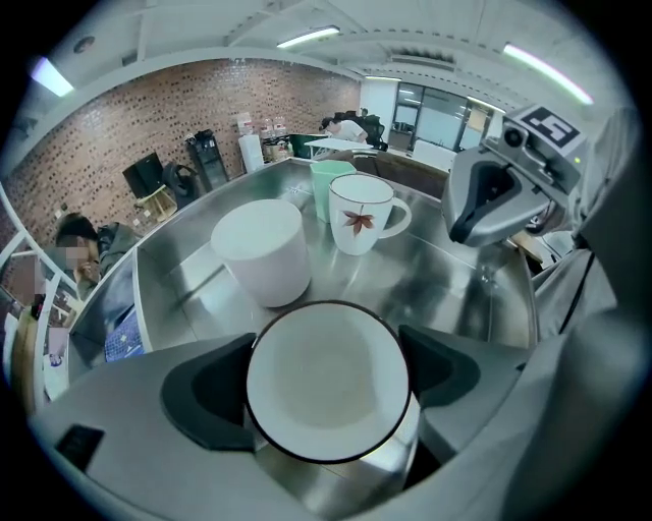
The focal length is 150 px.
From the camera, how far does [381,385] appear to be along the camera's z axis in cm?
7.8

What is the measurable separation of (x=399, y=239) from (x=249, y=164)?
328.0 cm

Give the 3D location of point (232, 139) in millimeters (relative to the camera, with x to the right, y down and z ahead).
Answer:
(-1777, -2201, 2178)

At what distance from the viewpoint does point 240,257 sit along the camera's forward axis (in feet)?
0.340

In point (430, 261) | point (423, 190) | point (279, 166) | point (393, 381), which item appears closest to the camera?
point (393, 381)

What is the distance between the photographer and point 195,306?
166mm

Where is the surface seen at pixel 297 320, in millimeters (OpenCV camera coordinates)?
(-19, 42, 95)

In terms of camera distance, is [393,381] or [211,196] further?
[211,196]

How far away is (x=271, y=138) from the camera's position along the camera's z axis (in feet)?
8.664

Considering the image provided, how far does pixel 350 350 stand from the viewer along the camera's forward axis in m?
0.090

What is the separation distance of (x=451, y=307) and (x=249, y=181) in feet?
1.239

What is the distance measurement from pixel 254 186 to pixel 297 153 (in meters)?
3.676

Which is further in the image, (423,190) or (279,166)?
(423,190)

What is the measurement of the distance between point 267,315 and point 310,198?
0.796 ft

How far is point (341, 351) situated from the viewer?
9.1cm

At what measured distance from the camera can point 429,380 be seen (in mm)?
64

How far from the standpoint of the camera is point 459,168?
3.93 inches

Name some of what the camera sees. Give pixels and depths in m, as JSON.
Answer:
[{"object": "green cup", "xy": [324, 182], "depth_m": 0.208}, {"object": "upturned white cup", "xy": [262, 249], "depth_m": 0.106}]
